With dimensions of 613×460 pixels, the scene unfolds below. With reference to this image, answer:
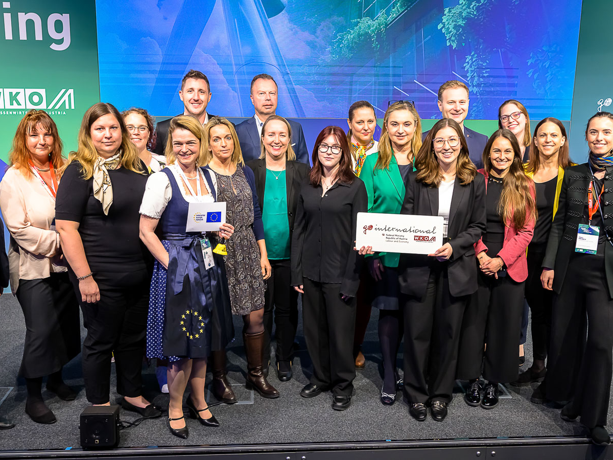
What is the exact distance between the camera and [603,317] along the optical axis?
274cm

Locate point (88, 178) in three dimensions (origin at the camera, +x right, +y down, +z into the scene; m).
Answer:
(-1.12, -0.27, 2.48)

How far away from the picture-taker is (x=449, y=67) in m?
5.45

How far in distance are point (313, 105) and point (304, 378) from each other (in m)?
3.12

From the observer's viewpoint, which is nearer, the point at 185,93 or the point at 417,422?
the point at 417,422

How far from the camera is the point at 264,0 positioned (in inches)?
204

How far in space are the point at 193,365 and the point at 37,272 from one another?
1.08 meters

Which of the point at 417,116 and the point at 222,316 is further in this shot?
the point at 417,116

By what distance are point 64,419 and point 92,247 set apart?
1178 millimetres

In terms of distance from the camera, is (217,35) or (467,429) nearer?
(467,429)

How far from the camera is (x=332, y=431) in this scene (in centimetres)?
286

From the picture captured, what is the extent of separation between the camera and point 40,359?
2.91m

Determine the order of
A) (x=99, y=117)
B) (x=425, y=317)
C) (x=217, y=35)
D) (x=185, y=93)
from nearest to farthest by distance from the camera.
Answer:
1. (x=99, y=117)
2. (x=425, y=317)
3. (x=185, y=93)
4. (x=217, y=35)

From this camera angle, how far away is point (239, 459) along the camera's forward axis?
2603mm

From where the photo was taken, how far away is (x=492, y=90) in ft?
18.2

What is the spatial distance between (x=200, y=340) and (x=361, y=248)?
1.05 meters

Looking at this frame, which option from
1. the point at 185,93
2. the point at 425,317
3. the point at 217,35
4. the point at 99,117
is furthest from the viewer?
the point at 217,35

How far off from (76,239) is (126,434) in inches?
46.5

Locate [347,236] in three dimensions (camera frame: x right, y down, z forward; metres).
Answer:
(0.25, 0.04, 3.02)

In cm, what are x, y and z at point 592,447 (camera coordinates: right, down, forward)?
(160, 122, 276)

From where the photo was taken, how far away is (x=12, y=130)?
5199mm

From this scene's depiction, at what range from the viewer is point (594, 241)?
277 centimetres

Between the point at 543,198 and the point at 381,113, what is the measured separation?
104 inches
